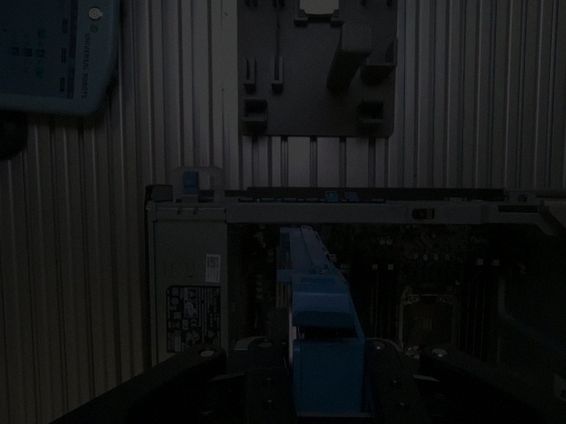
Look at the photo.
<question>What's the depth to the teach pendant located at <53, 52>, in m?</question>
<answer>0.436 metres</answer>
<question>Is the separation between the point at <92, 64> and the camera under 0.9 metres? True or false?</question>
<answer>True</answer>
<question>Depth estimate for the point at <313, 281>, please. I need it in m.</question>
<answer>0.116 metres</answer>
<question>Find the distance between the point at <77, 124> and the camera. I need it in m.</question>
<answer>0.473 metres</answer>
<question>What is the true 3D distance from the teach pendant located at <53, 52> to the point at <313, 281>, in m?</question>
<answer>0.496 metres</answer>
